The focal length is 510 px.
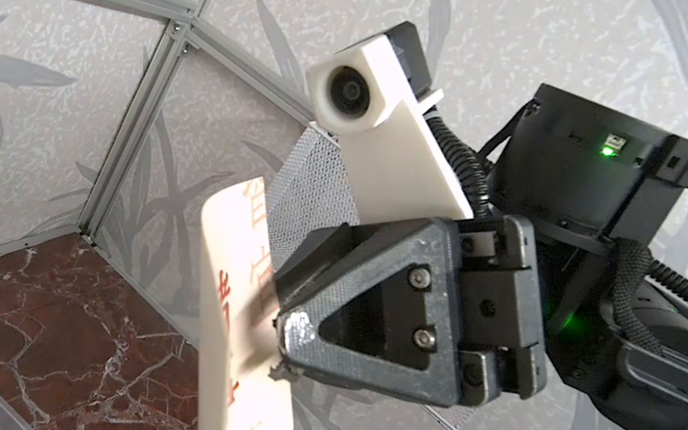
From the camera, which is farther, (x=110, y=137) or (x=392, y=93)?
(x=110, y=137)

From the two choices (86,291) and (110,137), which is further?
(110,137)

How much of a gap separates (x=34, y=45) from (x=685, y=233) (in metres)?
0.758

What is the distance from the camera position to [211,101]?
0.767 metres

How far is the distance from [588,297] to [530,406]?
506mm

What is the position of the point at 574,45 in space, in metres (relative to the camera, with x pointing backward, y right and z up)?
(-0.664, 0.242, 0.177)

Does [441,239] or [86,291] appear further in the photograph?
[86,291]

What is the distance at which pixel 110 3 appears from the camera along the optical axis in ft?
1.972

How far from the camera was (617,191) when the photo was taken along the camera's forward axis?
10.54 inches

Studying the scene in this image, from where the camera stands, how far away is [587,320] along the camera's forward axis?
288 millimetres

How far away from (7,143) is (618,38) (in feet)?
2.372

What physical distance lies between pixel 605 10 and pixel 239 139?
0.457m

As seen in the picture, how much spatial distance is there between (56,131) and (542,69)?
62.0 cm

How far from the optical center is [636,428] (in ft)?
0.982

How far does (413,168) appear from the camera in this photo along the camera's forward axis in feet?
0.723

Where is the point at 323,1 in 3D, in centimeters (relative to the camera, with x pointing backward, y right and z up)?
(-70.6, -3.5, 26.9)

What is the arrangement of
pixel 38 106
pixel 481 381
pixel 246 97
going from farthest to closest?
pixel 246 97, pixel 38 106, pixel 481 381

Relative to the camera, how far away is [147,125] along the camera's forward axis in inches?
31.07

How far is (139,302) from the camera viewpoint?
750mm

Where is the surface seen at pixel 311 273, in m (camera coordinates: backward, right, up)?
(-0.205, -0.015, -0.022)

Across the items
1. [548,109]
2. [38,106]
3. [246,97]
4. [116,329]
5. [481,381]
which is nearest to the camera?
[481,381]

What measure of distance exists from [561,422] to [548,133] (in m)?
0.572

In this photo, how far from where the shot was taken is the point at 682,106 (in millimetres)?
656
